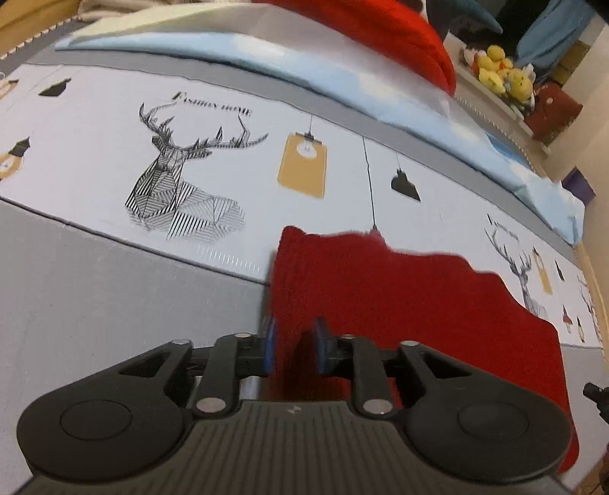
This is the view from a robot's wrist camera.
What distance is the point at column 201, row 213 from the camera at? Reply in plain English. It's 26.1 centimetres away.
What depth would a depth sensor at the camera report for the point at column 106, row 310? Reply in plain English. Roughly 18.4 centimetres from the viewpoint.
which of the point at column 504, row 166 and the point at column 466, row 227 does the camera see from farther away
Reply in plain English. Looks like the point at column 504, row 166.
